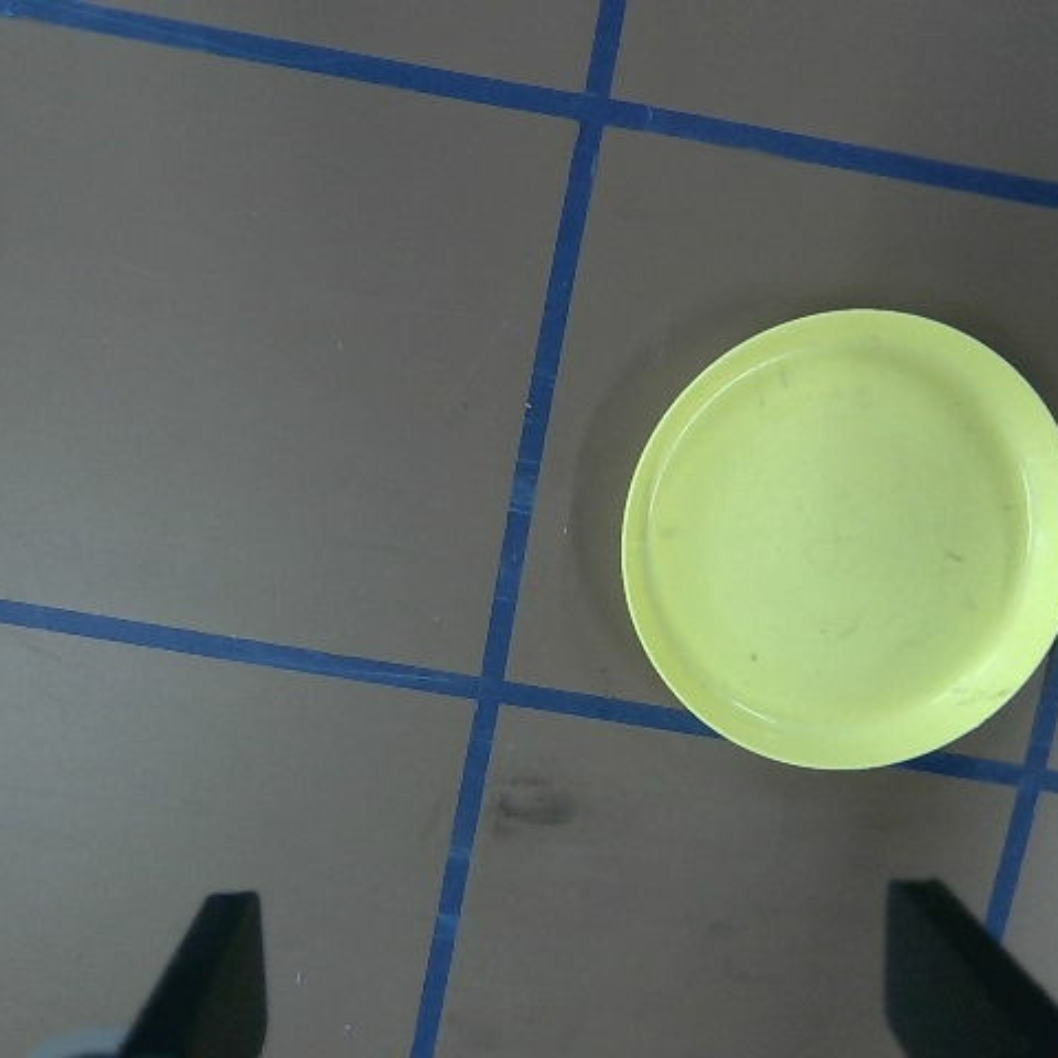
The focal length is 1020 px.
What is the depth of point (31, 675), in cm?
42.0
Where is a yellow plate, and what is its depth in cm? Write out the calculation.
Location: (854, 519)
Endpoints: (850, 311), (850, 765)
Apparent size = 765 - 311 = 454 px
Actual size ≈ 18.3 cm
Distance = focal length · actual size / apparent size = 1020 · 18.3 / 454 = 41.1 cm
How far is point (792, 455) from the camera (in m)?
0.410
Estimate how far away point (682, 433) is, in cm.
40.4
